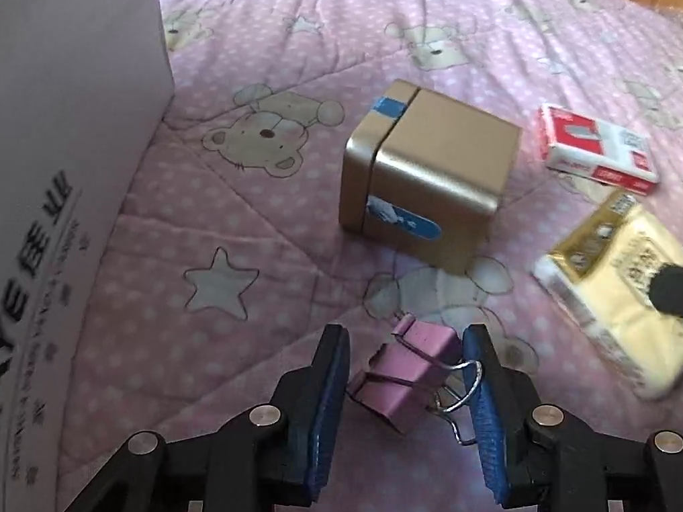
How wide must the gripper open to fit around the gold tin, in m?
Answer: 0.052
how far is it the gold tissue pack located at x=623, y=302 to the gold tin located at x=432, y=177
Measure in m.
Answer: 0.088
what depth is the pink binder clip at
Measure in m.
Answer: 0.116
